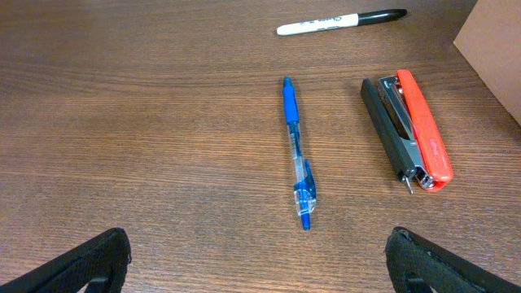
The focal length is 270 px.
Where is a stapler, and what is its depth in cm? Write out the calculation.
Position in the image: (396, 105)
Endpoints: (384, 77), (434, 191)
Size in the image = sqrt((434 - 384)**2 + (191 - 77)**2) = 124 px
Actual size ~ 10.1 cm
Depth = focal length * actual size / size in the image = 270 * 10.1 / 124 = 22.0 cm
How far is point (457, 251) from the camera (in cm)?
16.9
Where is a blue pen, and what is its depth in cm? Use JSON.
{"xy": [304, 190], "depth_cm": 19.3}
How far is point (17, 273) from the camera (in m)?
0.203
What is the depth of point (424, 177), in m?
0.179
